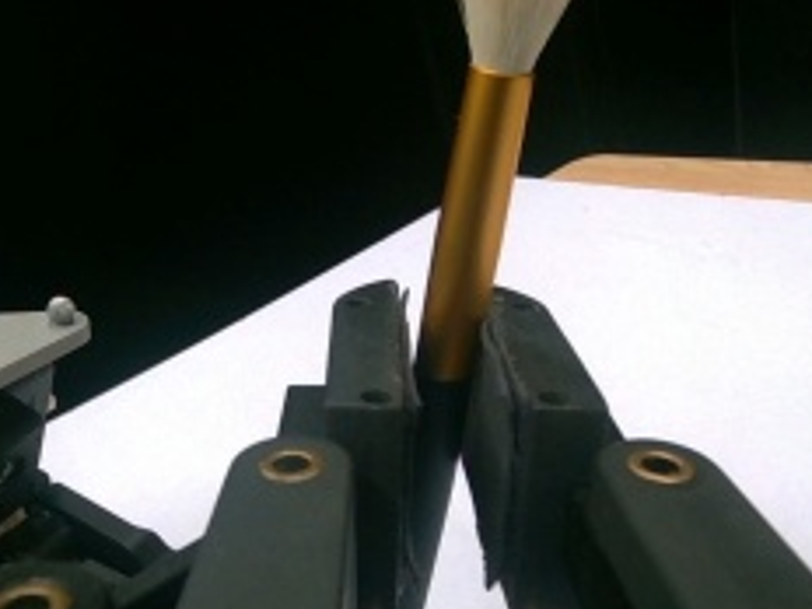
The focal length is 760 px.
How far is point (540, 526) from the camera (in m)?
0.08
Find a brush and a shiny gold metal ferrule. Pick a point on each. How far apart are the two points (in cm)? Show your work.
Brush: at (505, 15), depth ≈ 8.0 cm
Shiny gold metal ferrule: at (495, 96), depth ≈ 8.4 cm
Gap in the image plane ≈ 0.7 cm
Depth gap = 8.4 - 8.0 = 0.4 cm
Distance = √(gap in the image plane² + depth gap²) = √(0.7² + 0.4²) = 0.8 cm
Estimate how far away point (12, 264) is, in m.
0.91
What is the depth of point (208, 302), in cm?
111.7
